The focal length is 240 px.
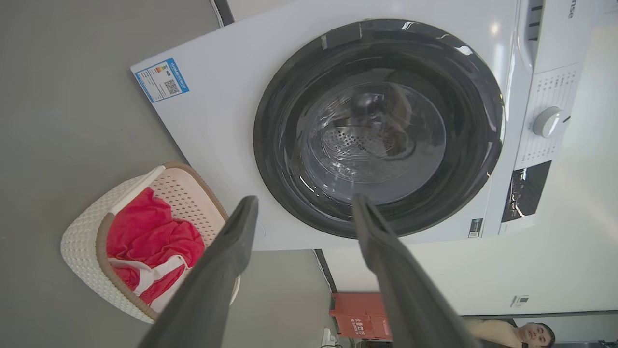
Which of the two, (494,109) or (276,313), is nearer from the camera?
(494,109)

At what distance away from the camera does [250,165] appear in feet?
1.87

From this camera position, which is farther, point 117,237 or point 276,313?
point 276,313

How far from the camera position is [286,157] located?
20.66 inches

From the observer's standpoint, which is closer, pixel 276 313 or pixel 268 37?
pixel 268 37

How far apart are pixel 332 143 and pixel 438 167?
0.762 ft

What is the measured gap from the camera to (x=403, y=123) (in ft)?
1.58

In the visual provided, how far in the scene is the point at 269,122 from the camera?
475mm

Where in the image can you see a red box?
(357, 314)

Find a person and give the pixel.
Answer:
(531,334)

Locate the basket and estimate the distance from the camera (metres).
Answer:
[84,249], 0.314 metres

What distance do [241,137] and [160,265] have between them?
0.29 metres

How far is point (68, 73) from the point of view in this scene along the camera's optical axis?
0.40 m

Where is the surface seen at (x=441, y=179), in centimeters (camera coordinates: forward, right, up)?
(50.0, 28.8, -2.4)

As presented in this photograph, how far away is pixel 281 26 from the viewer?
1.275 feet

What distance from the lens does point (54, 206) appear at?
0.36 metres

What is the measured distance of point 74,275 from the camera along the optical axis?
1.206ft

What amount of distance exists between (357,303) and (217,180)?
1329mm

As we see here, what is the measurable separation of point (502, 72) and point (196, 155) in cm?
64.5

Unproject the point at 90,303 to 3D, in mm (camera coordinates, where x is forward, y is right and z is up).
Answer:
(379, -364, -228)
